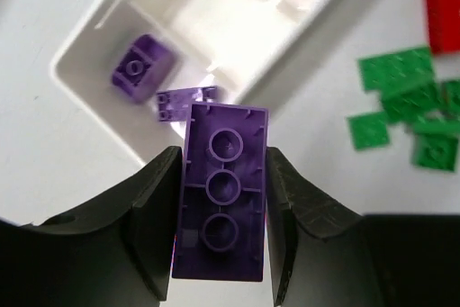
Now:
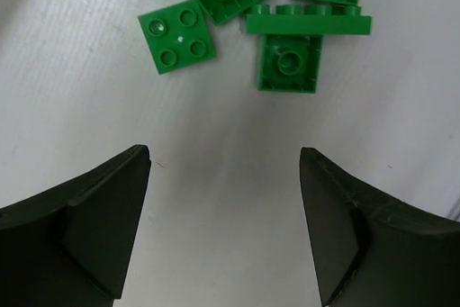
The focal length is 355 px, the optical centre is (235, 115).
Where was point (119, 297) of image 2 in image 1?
on the gripper
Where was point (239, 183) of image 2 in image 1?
hidden
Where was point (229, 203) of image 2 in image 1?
hidden
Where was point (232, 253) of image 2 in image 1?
hidden
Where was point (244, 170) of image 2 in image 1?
hidden
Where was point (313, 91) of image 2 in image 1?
[453, 172]
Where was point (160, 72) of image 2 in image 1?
[357, 149]
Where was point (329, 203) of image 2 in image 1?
on the gripper
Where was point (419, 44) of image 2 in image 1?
out of view
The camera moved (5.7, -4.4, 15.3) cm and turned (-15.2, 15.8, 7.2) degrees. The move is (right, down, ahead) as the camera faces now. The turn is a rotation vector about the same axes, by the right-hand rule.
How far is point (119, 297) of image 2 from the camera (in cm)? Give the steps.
In image 1: it moves with the camera, so can't triangulate
Depth by eye ≈ 11.3 cm
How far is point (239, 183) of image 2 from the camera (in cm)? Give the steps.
In image 1: hidden, so can't triangulate
Depth by eye ≈ 22.8 cm
